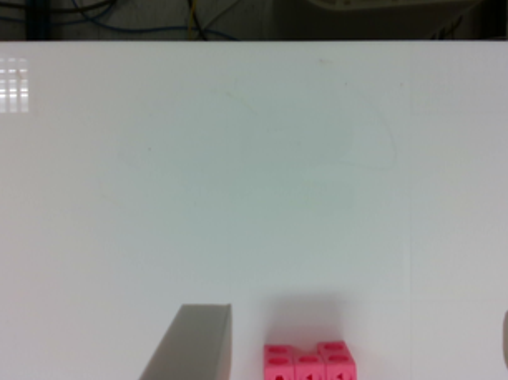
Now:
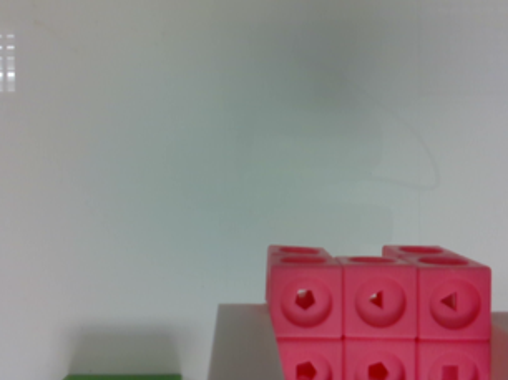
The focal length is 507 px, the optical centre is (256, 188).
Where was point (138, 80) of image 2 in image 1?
[175, 237]
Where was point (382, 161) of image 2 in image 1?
[351, 294]
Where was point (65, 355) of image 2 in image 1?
out of view
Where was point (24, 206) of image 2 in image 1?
[94, 328]
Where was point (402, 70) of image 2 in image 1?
[365, 229]
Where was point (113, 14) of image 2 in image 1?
[157, 191]
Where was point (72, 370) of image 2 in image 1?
out of view
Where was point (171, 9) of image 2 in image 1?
[199, 187]
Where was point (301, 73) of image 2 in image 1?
[292, 232]
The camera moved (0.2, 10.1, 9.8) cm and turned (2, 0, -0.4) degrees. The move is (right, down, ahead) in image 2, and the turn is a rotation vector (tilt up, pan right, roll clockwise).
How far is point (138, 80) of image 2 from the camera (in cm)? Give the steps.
Match in image 1: (175, 237)
Lens distortion: small
Corrected for the turn = (175, 237) rotated by (-2, 0, 0.4) degrees = (174, 254)
Disparity in y = 254 - 80 = 174 px
Pixels from centre = 254 - 188 = 66 px
Depth = (focal length × move down - pixels from centre × move ahead) / disparity = (507 × 10.1 - 66 × 9.8) / 174 = (5120.7 - 646.8) / 174 = 4473.9 / 174 = 25.7 cm
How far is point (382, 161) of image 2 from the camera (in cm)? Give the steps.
Match in image 1: (351, 294)
Lens distortion: small
Corrected for the turn = (351, 294) rotated by (-2, 0, 0.4) degrees = (351, 313)
Disparity in y = 313 - 161 = 152 px
Pixels from centre = 313 - 188 = 125 px
Depth = (focal length × move down - pixels from centre × move ahead) / disparity = (507 × 10.1 - 125 × 9.8) / 152 = (5120.7 - 1225) / 152 = 3895.7 / 152 = 25.6 cm
